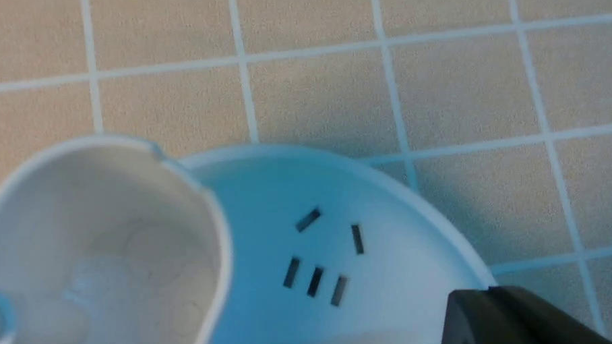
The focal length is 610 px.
[request] Depth estimate for the spot at (497, 269), please. (in inches)
[reply] 7.2
[request] Quick one: depth of the spot at (334, 255)? (in inches)
[reply] 5.7
[request] distance camera the spot at (172, 16)
(in inches)
[reply] 7.3
[request] Estimate the camera's range to the spot at (182, 66). (in inches)
[reply] 7.2
[request] Order the spot at (267, 50) and the spot at (310, 241) by distance to the camera: which is closest?
[reply] spot at (310, 241)
[request] What depth does the camera see the spot at (143, 11) at? (in inches)
[reply] 7.3
